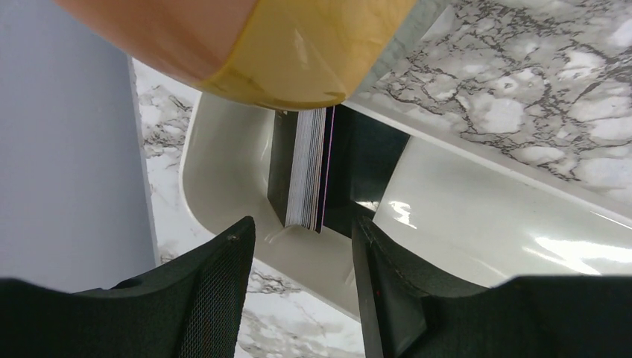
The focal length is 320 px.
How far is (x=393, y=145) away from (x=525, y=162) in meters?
0.08

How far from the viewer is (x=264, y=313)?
0.29m

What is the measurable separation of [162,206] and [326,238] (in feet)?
0.56

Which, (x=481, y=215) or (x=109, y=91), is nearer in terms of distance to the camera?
(x=481, y=215)

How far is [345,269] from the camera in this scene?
198 mm

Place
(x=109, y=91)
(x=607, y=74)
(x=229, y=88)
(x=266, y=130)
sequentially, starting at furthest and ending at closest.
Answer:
1. (x=109, y=91)
2. (x=266, y=130)
3. (x=607, y=74)
4. (x=229, y=88)

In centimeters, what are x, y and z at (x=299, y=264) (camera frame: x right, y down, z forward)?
(-1.1, 4.7, 18.6)

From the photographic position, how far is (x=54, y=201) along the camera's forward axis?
0.26m

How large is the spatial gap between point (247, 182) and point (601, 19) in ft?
0.76

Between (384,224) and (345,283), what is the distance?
0.06 m

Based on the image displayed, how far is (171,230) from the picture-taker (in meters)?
0.31

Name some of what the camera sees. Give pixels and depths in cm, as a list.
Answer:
- white tray (223, 186): 21.6 cm

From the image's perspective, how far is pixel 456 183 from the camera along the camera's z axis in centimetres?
20.9

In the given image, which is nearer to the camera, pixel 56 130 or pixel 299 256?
pixel 299 256

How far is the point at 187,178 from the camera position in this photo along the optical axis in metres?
0.19

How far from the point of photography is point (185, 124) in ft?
0.90

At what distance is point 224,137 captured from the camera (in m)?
0.21

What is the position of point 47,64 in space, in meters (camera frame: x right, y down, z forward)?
(-0.212, -0.092, 0.249)
